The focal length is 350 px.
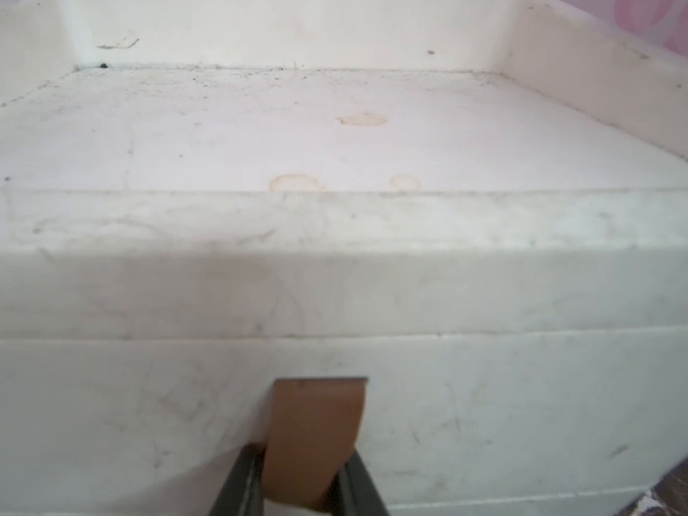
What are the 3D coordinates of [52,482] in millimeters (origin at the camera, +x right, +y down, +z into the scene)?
(-78, 56, 85)

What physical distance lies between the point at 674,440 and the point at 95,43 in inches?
10.35

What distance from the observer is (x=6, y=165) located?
3.33 inches

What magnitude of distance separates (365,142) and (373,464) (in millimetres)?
86

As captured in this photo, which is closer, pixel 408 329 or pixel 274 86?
pixel 408 329

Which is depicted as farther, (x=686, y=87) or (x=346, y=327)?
(x=686, y=87)

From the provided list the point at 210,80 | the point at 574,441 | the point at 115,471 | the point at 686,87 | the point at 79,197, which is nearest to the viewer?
the point at 79,197

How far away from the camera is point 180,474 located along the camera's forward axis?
8.8 cm

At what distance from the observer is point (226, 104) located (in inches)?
5.41

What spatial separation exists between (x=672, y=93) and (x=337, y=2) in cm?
13.7

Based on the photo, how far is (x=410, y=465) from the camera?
10.0 centimetres

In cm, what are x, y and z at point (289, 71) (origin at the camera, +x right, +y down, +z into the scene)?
(-2.9, -9.0, 18.1)

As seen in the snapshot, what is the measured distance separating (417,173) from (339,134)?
3.1cm

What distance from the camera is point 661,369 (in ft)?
0.299

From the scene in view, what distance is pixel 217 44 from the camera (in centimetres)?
17.1

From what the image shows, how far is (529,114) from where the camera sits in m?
0.157

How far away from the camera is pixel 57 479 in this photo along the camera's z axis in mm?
84

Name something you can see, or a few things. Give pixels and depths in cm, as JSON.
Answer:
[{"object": "brown tab handle", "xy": [316, 422], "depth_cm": 7.4}]
